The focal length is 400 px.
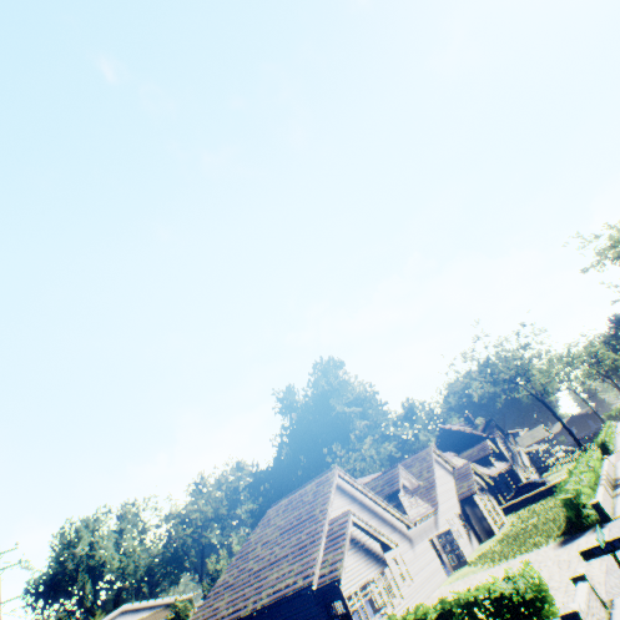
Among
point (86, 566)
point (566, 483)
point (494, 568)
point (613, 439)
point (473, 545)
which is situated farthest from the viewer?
point (86, 566)

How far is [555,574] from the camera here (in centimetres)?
1562

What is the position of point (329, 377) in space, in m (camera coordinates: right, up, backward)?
(3.77, -13.83, -78.44)

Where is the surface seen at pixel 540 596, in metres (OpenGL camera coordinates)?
(5.90, -7.44, -10.27)

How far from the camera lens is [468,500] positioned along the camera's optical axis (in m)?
32.3

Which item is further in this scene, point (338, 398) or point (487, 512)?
point (338, 398)

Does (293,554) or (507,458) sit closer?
(293,554)

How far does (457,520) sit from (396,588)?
13.3 m

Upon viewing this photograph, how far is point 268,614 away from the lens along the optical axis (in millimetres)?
17554

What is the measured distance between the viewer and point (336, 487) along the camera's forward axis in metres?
22.2

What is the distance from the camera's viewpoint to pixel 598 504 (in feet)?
63.5

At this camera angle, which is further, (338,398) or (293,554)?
(338,398)

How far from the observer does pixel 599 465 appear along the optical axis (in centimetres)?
3285

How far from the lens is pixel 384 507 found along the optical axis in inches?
932

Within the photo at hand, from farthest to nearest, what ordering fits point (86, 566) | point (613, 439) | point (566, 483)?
point (86, 566), point (613, 439), point (566, 483)

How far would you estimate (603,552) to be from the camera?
7375mm

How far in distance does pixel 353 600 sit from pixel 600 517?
12837 mm

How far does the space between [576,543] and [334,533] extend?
36.0 feet

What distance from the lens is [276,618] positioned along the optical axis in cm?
1728

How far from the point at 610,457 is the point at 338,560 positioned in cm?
3988

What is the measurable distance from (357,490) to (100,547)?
66.6m

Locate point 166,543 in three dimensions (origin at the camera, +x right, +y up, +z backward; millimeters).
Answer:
(-25892, -42404, -70289)

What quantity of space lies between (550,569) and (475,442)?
38.5 meters
